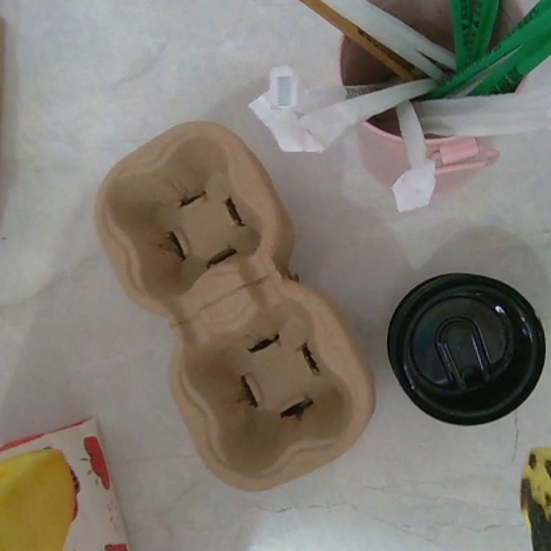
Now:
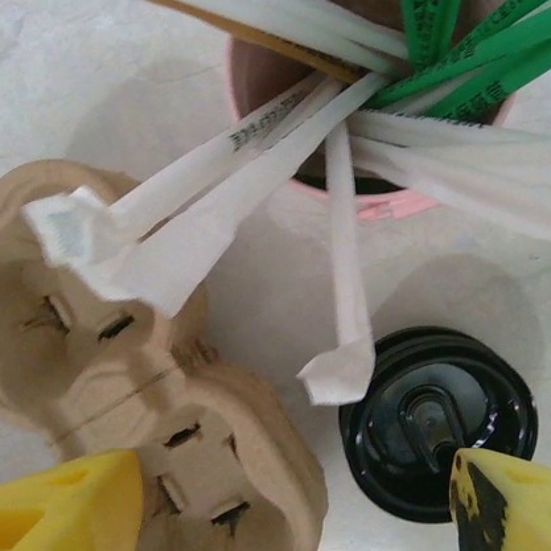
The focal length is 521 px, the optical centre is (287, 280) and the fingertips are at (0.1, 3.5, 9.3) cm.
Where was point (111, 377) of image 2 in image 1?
[226, 275]
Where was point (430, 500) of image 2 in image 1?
[458, 408]
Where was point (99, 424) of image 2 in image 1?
[214, 309]
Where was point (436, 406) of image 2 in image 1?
[466, 333]
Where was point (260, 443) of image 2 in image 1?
[334, 326]
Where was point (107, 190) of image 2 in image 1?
[239, 145]
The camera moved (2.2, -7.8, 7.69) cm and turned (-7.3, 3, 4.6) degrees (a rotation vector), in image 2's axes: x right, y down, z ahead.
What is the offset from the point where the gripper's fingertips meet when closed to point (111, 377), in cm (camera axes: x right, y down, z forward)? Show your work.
Same point in image 1: (226, 275)
Lens distortion: small
Corrected for the turn = (226, 275) rotated by (7.3, -3, -4.6) degrees = (195, 214)
Disparity in y = 214 - 377 = -163 px
Pixels from centre = 214 - 280 = -66 px
Depth = (focal length · move down - pixels from centre · move ahead) / disparity = (521 · (-7.8) - (-66) · 7.69) / (-163) = (-4063.8 - (-507.54)) / (-163) = -3556.26 / (-163) = 21.8 cm
Right of the camera = (x - centre x) · depth / focal length = (111 - 287) · 21.8 / 521 = -7.4 cm
Down from the camera = (y - centre y) · depth / focal length = (377 - 280) · 21.8 / 521 = 4.1 cm
From the fingertips = (right, down, depth) - fingertips = (-7.4, 4.1, 21.8) - (0.1, 3.5, 9.3) = (-7.5, 0.6, 12.5) cm
Would the fingertips close on that exact spot? no
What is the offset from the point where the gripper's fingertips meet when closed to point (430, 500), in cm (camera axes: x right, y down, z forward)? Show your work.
Same point in image 1: (458, 408)
Lens distortion: small
Corrected for the turn = (458, 408) rotated by (7.3, -3, -4.6) degrees = (432, 326)
Disparity in y = 326 - 500 = -174 px
Pixels from centre = 326 - 280 = 46 px
Depth = (focal length · move down - pixels from centre · move ahead) / disparity = (521 · (-7.8) - 46 · 7.69) / (-174) = (-4063.8 - 353.74) / (-174) = -4417.54 / (-174) = 25.4 cm
Right of the camera = (x - centre x) · depth / focal length = (430 - 287) · 25.4 / 521 = 7.0 cm
Down from the camera = (y - centre y) · depth / focal length = (500 - 280) · 25.4 / 521 = 10.7 cm
From the fingertips = (right, down, depth) - fingertips = (7.0, 10.7, 25.4) - (0.1, 3.5, 9.3) = (6.9, 7.2, 16.1) cm
Would the fingertips close on that exact spot? no
